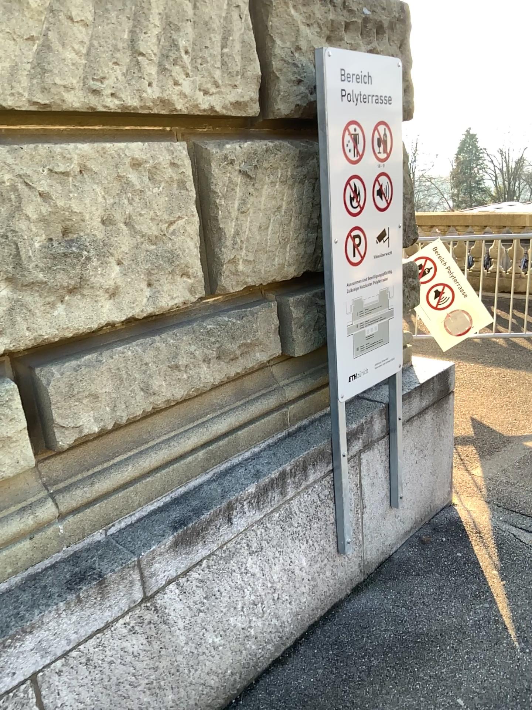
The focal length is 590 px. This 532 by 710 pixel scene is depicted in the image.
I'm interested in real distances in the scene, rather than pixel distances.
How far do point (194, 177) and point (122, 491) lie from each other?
90 centimetres

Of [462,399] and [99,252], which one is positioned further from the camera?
[462,399]

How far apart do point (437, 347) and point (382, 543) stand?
8.73 ft

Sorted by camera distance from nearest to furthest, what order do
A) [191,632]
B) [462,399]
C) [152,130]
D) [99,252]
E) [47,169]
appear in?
[47,169]
[99,252]
[152,130]
[191,632]
[462,399]

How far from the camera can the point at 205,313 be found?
1.80 m

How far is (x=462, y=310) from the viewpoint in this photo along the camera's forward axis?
473 cm

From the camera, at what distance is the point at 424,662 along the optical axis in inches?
76.8

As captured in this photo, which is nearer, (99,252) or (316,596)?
(99,252)

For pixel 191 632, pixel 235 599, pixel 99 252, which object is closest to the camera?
pixel 99 252

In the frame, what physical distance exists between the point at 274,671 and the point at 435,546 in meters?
0.96

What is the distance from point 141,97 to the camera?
1.47 meters

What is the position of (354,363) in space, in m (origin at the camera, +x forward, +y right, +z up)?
(2.06, 0.32, -0.06)

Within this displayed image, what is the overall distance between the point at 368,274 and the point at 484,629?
1.33 metres

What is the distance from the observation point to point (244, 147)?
177cm

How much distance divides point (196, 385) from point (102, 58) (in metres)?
0.89

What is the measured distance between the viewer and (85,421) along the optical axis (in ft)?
4.79

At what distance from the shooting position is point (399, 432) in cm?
237

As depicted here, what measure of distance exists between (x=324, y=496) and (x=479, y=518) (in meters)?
0.85

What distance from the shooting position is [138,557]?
1.50m

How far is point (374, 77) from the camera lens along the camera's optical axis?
6.22ft

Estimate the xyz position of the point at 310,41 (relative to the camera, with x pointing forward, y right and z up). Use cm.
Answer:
(192, 15, 100)

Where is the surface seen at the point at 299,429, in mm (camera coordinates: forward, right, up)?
(2117, 124, -298)

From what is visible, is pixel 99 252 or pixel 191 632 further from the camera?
pixel 191 632
